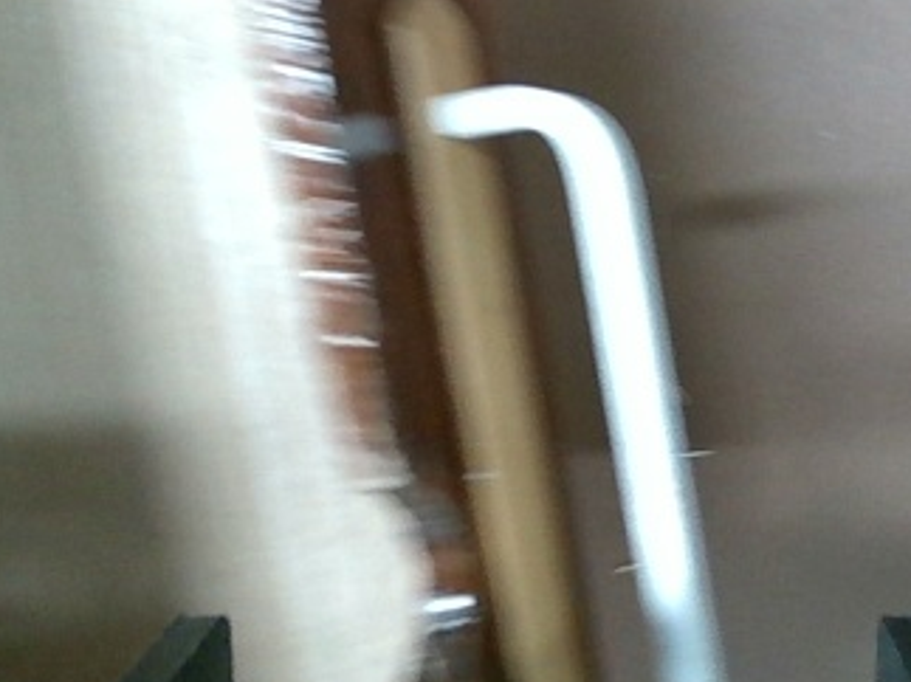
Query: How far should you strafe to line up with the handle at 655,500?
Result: Right 1.7 cm
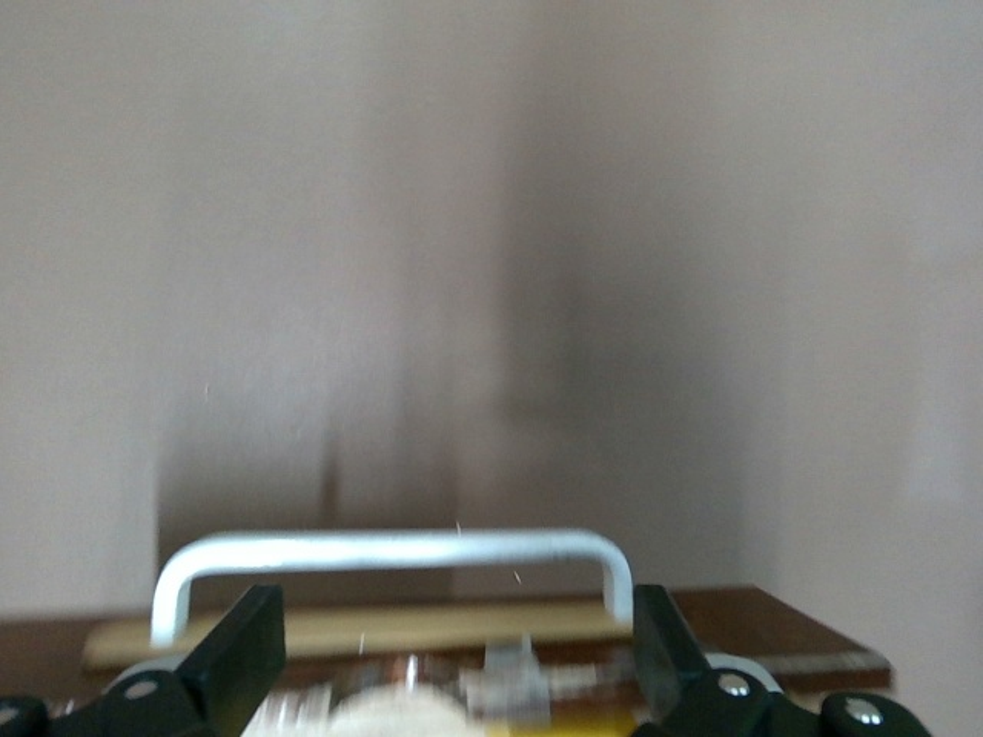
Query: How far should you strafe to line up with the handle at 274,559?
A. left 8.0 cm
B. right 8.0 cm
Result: A. left 8.0 cm
